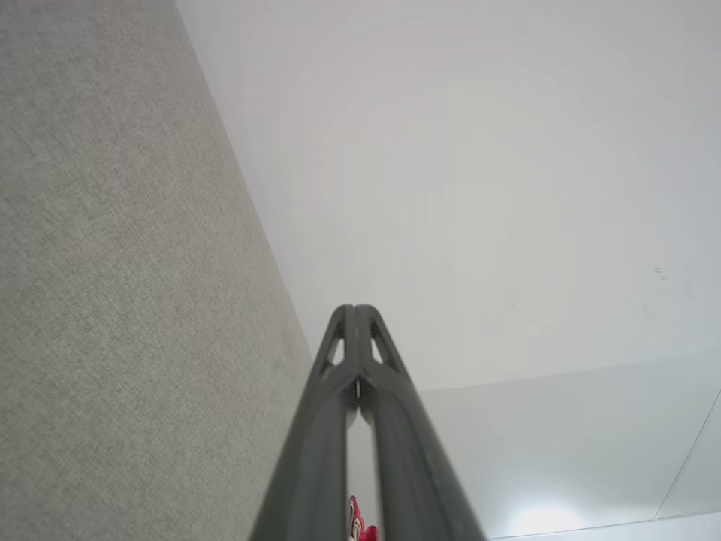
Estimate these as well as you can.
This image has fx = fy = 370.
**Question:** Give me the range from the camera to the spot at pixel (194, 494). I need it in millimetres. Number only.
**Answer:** 214

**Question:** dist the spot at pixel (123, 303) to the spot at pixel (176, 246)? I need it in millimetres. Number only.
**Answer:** 59

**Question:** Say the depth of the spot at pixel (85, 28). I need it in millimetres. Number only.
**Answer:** 196

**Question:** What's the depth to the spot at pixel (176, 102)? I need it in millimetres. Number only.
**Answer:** 277

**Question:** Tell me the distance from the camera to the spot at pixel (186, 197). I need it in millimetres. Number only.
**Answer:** 262

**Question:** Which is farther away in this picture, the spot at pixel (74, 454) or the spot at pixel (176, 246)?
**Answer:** spot at pixel (176, 246)

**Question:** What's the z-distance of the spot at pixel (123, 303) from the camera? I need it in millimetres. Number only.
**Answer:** 188

